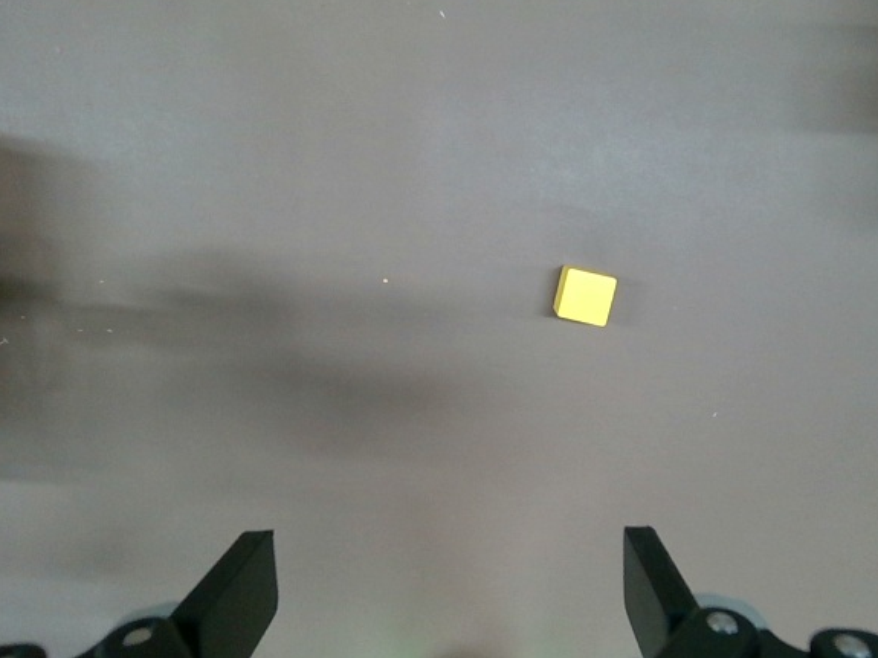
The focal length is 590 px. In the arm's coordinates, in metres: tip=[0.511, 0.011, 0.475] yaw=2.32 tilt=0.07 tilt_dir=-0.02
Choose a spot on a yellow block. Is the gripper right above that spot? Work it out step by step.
Yellow block: at (585, 292)
Going straight down, the gripper lands at: (495, 306)
Error right in the picture ≈ 0.091 m
Error up in the picture ≈ 0.021 m
Picture right, in the arm's axes = (cos(yaw), sin(yaw)) = (cos(2.32), sin(2.32)) = (-0.681, 0.732)
Picture up, in the arm's axes = (-sin(yaw), cos(yaw)) = (-0.732, -0.681)
Move = error right · picture right + error up · picture up = 0.091 · (-0.681, 0.732) + 0.021 · (-0.732, -0.681) = (-0.077, 0.052) m
Goal = tip + move = (0.511, 0.011) + (-0.077, 0.052) = (0.434, 0.063) m
Length of the move = √((-0.077)² + 0.052²) = 0.093 m
Lined up (within 0.02 m)? 0.093 ≥ 0.02, so no
